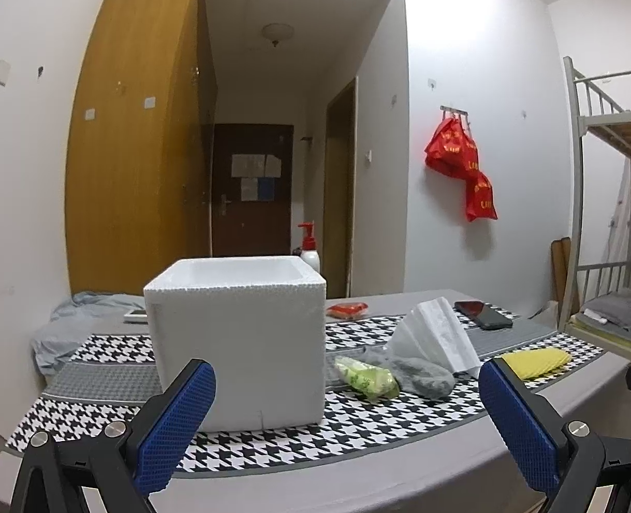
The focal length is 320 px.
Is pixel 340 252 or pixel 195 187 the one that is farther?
pixel 340 252

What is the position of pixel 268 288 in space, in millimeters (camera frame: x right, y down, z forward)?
(-43, 29, 291)

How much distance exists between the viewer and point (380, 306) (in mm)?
746

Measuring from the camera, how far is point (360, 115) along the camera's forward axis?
2.248m

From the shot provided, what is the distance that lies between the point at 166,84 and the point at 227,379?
1.624 meters

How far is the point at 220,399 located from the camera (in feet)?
0.960

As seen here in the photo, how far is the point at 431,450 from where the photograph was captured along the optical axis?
0.263 metres

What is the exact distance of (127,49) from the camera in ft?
4.102

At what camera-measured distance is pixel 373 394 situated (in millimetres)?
358

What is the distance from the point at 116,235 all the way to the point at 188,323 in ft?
4.829

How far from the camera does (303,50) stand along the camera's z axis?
275.7 centimetres

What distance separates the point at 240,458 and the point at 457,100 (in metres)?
1.998

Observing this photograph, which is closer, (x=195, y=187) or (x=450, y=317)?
(x=450, y=317)

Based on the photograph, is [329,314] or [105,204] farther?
[105,204]

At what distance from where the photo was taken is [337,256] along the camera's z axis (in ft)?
10.394

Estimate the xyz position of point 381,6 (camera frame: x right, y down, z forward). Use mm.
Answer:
(420, -1825, 1754)

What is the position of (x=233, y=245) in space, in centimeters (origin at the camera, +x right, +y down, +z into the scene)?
(-106.8, -14.4, 407.4)

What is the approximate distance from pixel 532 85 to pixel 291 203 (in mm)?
3167

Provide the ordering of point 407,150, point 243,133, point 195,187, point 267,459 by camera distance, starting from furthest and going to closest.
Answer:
point 243,133, point 195,187, point 407,150, point 267,459

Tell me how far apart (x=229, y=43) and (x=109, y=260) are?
7.739 ft

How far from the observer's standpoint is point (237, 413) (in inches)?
11.79

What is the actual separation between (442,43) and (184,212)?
6.765 feet

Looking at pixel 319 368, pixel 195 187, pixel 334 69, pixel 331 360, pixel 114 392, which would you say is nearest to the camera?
pixel 319 368
